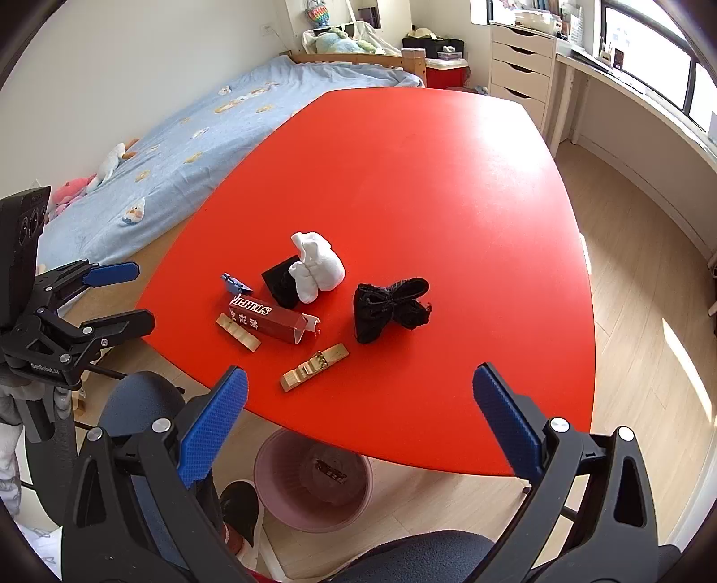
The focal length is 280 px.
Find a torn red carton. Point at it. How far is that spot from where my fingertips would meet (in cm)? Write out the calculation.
Where the fingertips would meet: pixel (360, 367), depth ~ 12.9 cm
Torn red carton: pixel (269, 316), depth ~ 22.8 cm
Ahead = object depth - fingertip depth = 22.8 - 12.9 = 9.9 cm
Right of the fingertips ~ -7.7 cm
Down from the fingertips ~ -1.4 cm
Straight-line distance = sqrt(ahead**2 + right**2 + down**2) = sqrt(9.9**2 + (-7.7)**2 + (-1.4)**2) = 12.6 cm
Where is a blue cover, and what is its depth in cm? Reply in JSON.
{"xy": [188, 135], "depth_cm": 86.6}
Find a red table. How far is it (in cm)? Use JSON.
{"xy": [448, 189], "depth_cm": 30.8}
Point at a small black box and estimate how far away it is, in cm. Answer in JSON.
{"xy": [280, 280], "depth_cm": 24.1}
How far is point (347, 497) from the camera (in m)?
0.49
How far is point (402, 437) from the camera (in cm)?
17.4
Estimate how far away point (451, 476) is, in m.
0.51
